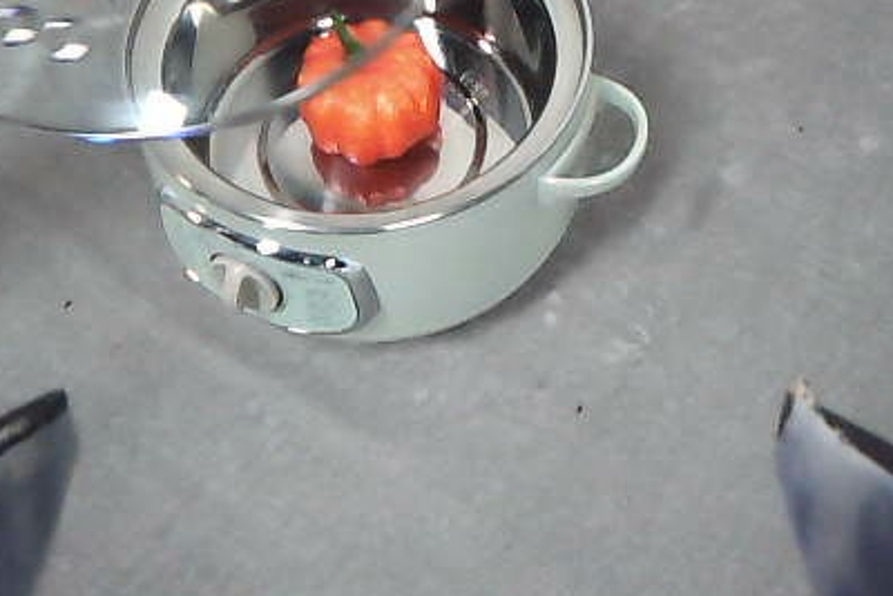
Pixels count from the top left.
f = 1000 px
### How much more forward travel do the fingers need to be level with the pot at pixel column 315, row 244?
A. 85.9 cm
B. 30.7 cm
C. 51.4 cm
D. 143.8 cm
B

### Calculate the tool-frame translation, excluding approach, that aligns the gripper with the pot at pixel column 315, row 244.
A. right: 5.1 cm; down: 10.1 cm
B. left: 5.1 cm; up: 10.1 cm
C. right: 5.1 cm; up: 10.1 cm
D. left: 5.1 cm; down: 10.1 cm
D

